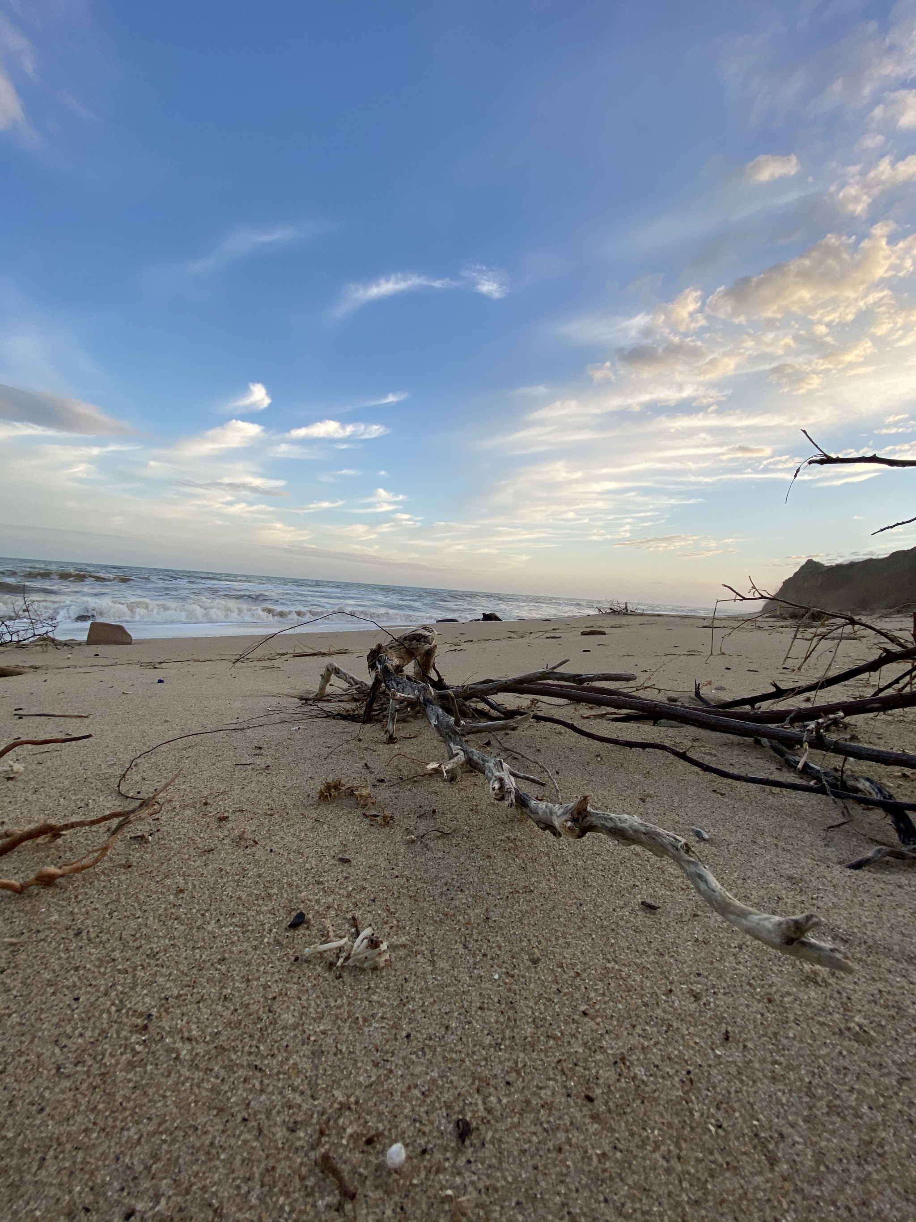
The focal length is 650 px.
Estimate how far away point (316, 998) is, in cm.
86.3
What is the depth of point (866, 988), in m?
0.88
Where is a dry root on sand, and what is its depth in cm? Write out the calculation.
Pixel: (605, 823)
Endpoints: (374, 665), (850, 969)
Size in pixels = sqrt((850 - 374)^2 + (969 - 665)^2) = 565 px
Real size ≈ 77.0 cm
Depth = focal length * real size / size in pixels = 650 * 77.0 / 565 = 88.6 cm
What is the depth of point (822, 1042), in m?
0.80
